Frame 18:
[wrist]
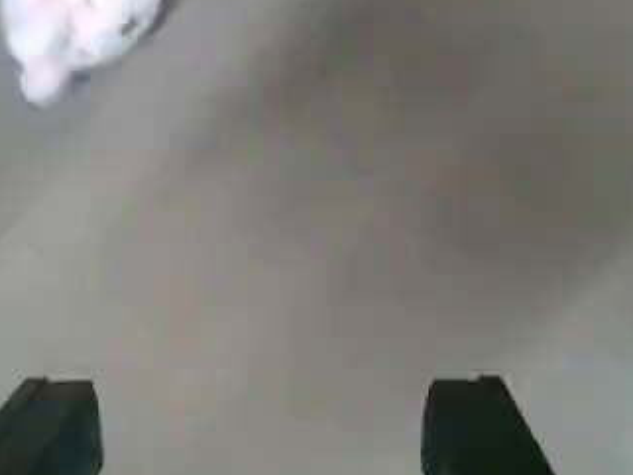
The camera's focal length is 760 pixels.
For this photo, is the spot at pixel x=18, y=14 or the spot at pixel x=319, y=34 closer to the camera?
the spot at pixel x=18, y=14
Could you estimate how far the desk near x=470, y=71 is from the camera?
42.4 centimeters
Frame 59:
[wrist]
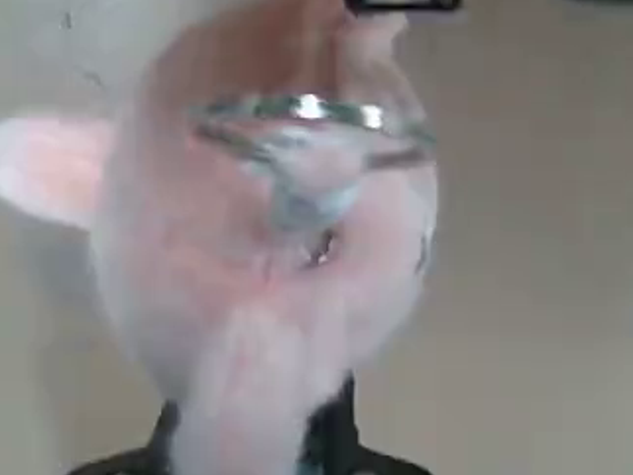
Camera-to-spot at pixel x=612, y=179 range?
46.7 centimeters
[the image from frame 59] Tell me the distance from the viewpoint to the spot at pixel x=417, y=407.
55.4 centimeters
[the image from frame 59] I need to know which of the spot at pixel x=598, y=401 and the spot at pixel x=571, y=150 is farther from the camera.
the spot at pixel x=598, y=401
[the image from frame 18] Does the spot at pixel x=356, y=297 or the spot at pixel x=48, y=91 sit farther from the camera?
the spot at pixel x=356, y=297
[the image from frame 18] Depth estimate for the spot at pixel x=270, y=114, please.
42.3 centimeters
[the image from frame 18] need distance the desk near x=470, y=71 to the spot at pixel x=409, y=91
3.6 centimeters
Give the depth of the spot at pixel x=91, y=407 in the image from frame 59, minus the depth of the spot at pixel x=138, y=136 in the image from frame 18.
10.5 centimeters
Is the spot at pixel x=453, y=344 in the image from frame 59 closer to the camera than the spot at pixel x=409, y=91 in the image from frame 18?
no
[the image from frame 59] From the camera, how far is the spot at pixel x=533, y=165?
45.6 centimeters
